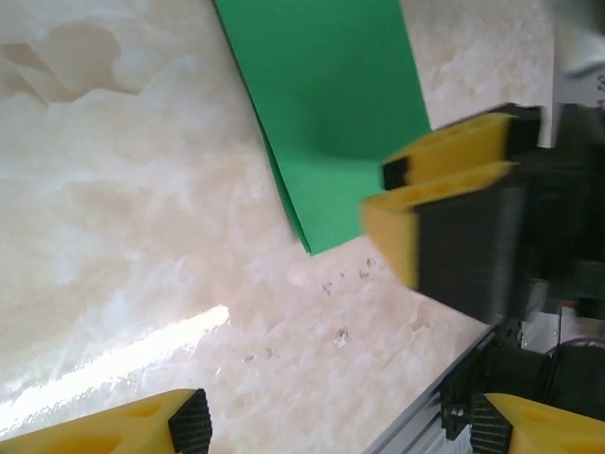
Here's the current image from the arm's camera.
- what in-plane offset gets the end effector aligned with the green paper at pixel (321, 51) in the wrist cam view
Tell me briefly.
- That's 1.2 centimeters left and 6.7 centimeters up.
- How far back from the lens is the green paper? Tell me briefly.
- Somewhere near 25.1 centimeters.
